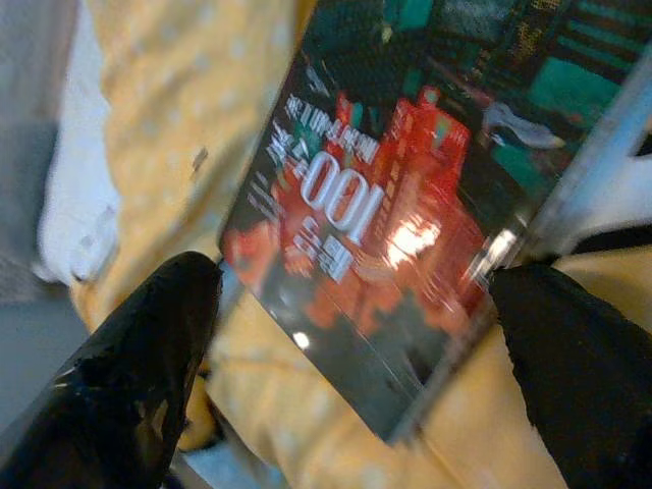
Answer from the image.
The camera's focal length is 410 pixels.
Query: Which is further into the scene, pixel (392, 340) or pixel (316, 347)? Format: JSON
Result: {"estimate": "pixel (316, 347)"}
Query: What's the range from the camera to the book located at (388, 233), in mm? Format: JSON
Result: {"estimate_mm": 134}
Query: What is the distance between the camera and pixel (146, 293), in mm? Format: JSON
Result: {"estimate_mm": 77}
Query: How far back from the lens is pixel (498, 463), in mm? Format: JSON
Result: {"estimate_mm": 104}
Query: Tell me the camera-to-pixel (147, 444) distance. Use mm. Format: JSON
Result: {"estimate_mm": 65}
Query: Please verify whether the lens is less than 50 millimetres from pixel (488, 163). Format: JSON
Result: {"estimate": false}
